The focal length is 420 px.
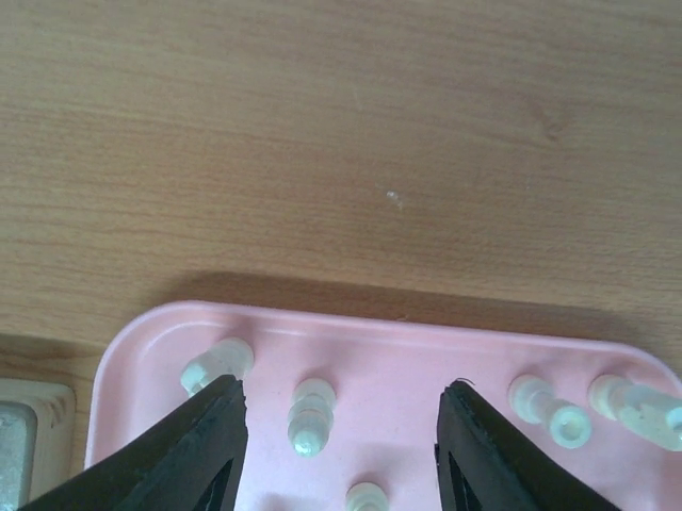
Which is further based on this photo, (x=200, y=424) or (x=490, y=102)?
(x=490, y=102)

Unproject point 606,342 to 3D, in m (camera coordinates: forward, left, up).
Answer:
(0.152, -0.098, -0.032)

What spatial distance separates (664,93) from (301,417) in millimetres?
189

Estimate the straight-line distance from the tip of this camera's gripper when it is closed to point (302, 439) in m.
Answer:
0.032

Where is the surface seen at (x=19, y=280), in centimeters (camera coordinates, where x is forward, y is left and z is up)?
(16.0, 12.5, -1.0)

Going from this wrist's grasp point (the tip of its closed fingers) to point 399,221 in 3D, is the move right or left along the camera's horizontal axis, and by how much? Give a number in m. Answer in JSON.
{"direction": "right", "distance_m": 0.022}

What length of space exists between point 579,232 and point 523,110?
54mm

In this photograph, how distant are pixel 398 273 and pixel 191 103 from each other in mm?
105

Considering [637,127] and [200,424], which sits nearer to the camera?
[200,424]

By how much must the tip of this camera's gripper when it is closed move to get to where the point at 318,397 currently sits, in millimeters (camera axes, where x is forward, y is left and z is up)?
(50, 9, -16)

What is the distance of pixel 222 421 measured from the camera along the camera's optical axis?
0.078m

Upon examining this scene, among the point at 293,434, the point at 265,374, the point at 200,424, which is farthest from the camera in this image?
the point at 265,374

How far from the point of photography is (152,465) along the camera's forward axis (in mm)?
57

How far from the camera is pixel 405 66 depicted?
165mm

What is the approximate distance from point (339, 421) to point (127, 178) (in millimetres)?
125

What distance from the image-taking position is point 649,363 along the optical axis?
0.499 feet

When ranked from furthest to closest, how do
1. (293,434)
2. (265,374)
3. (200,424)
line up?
(265,374) → (293,434) → (200,424)

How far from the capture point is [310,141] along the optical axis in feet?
0.539

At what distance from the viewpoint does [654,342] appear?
0.546 ft

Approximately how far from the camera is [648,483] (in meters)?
0.162

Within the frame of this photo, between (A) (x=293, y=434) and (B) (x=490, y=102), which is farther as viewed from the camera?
(B) (x=490, y=102)

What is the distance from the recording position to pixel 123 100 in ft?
0.533

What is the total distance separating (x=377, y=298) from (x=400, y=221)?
31 millimetres

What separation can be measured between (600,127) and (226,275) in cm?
16.1

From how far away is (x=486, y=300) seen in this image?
16.5 centimetres

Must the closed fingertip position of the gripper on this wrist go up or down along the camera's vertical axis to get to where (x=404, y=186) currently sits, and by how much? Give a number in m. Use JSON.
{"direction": "up", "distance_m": 0.061}

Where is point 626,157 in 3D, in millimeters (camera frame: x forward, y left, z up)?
(167, -115, 40)
